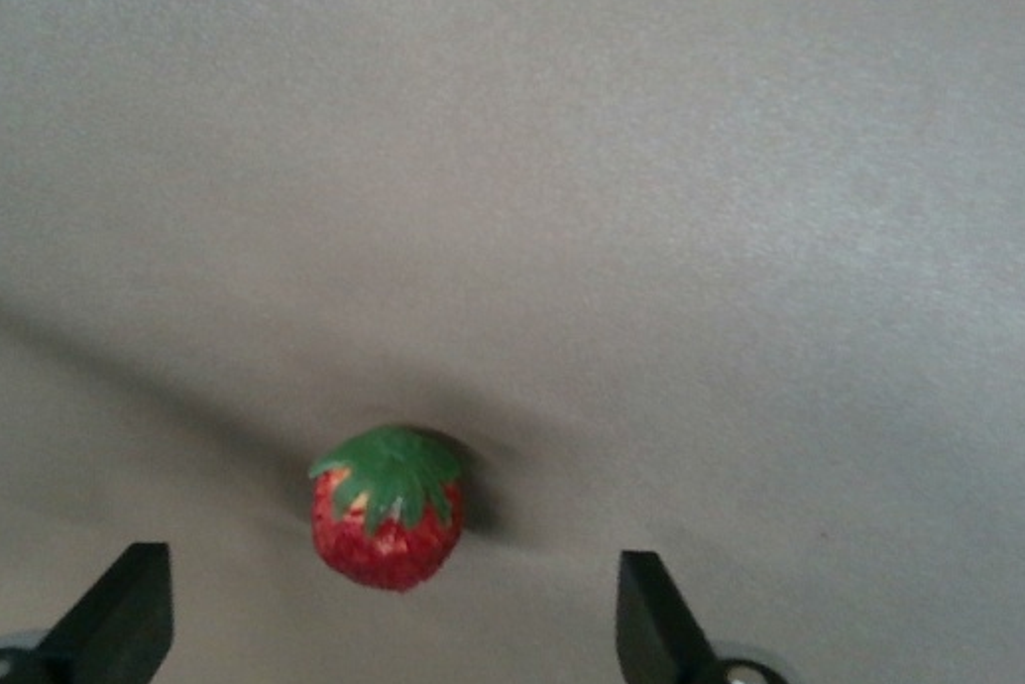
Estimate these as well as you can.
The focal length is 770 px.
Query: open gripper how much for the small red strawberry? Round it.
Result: Maybe 3 cm.
